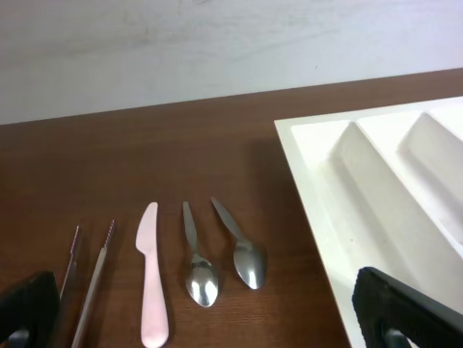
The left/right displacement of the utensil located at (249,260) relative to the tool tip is 37 mm right.
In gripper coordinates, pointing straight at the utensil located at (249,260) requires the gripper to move down.
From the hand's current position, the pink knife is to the left.
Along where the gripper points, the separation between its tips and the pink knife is 101 mm.
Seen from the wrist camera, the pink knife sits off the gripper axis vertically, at 144 mm down.
